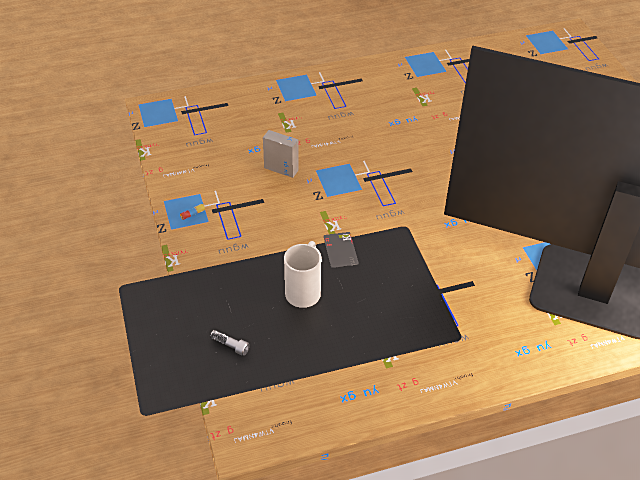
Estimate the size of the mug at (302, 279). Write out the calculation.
Physical span ≈ 11.6 cm
Opposite edges: (302, 244), (302, 307)
Span in pixels = 307 - 244 = 63 px
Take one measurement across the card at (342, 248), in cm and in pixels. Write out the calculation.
Physical span ≈ 5.1 cm
Opposite edges: (328, 253), (353, 246)
Span in pixels = sqrt((353 - 328)^2 + (253 - 246)^2) = 26 px
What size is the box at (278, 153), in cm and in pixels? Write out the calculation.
Physical span ≈ 7.6 cm
Opposite edges: (263, 148), (298, 159)
Span in pixels = sqrt((298 - 263)^2 + (159 - 148)^2) = 37 px
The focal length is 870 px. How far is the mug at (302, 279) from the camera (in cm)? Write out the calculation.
Distance from the camera = focal length * physical span / span in pixels = 870 * 11.6 / 63 = 160.2 cm
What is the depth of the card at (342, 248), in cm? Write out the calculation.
Distance from the camera = focal length * physical span / span in pixels = 870 * 5.1 / 26 = 170.7 cm
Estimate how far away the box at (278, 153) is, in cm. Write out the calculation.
Distance from the camera = focal length * physical span / span in pixels = 870 * 7.6 / 37 = 178.7 cm
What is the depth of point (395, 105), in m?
1.989
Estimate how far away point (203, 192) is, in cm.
179.3
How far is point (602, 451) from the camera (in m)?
1.043
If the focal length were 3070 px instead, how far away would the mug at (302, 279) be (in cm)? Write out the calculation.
Distance from the camera = focal length * physical span / span in pixels = 3070 * 11.6 / 63 = 565.3 cm
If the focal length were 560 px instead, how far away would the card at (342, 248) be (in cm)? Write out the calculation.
Distance from the camera = focal length * physical span / span in pixels = 560 * 5.1 / 26 = 109.8 cm
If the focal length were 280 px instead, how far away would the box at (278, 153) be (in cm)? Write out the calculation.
Distance from the camera = focal length * physical span / span in pixels = 280 * 7.6 / 37 = 57.5 cm
